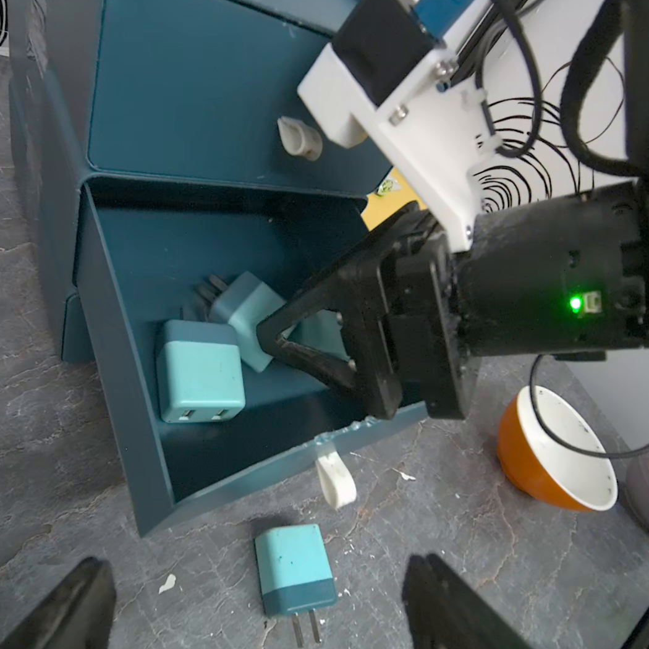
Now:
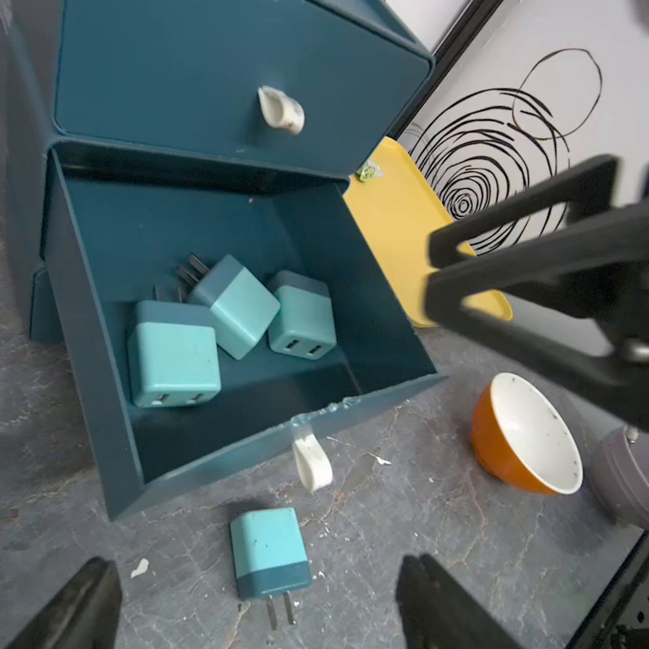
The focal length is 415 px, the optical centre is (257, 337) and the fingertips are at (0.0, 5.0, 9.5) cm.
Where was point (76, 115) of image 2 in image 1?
[107, 152]
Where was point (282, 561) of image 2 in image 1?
[307, 578]
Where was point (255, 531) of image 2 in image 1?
[280, 548]
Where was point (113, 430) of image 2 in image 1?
[143, 447]
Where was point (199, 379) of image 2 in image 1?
[224, 395]
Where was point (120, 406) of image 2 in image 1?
[150, 423]
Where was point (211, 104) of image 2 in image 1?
[230, 136]
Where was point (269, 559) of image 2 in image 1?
[294, 576]
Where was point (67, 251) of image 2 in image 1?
[99, 278]
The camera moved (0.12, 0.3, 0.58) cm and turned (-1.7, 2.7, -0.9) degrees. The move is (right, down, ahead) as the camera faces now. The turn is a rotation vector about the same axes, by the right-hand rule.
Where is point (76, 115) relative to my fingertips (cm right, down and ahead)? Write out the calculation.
Match in image 1: (107, 152)
Lens distortion: small
Without the rotation = (107, 152) rotated by (1.7, -2.7, 0.9) degrees = (85, 131)
Disparity in y = 131 - 115 = 16 px
Pixels from centre = 131 - 337 = -206 px
Depth = (focal length × move down - pixels from centre × move ahead) / disparity = (415 × 0.3 - (-206) × 0.58) / 16 = (124.5 - (-119.48)) / 16 = 243.98 / 16 = 15.2 cm
Right of the camera ≈ -6.6 cm
Down from the camera ≈ -7.7 cm
From the fingertips = (right, down, depth) - fingertips = (-6.6, -7.7, 15.2) - (0.0, 5.0, 9.5) = (-6.6, -12.7, 5.7) cm
Would closing now pinch that exact spot? no
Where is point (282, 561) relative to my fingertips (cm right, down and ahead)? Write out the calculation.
Match in image 1: (307, 578)
Lens distortion: small
Without the rotation = (307, 578) rotated by (1.7, -2.7, 0.9) degrees = (283, 561)
Disparity in x = 283 - 282 = 1 px, too small to triangulate
Depth ≈ 25.1 cm
Right of the camera ≈ 1.5 cm
Down from the camera ≈ 12.6 cm
From the fingertips = (right, down, depth) - fingertips = (1.5, 12.6, 25.1) - (0.0, 5.0, 9.5) = (1.5, 7.6, 15.6) cm
Would closing now pinch that exact spot? no
